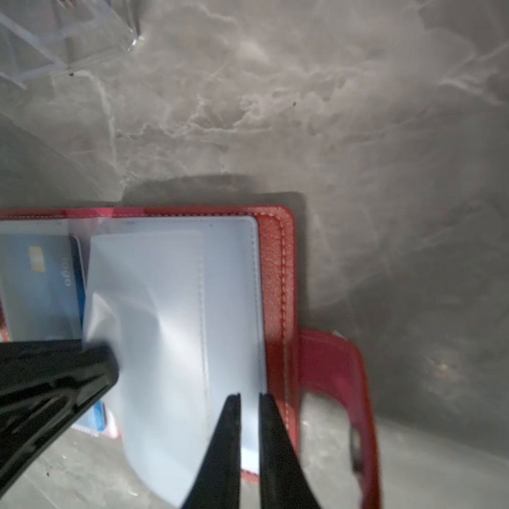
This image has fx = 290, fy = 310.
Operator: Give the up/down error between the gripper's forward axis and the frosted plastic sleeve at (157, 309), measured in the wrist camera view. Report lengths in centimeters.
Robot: up by 1.7
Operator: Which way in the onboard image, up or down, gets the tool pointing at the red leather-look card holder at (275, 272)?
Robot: up
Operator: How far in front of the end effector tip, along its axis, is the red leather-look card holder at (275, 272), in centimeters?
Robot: 2.1
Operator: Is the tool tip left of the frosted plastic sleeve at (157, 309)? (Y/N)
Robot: N
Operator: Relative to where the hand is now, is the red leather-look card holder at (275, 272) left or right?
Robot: right
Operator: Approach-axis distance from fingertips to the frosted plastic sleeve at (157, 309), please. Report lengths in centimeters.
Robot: 2.9
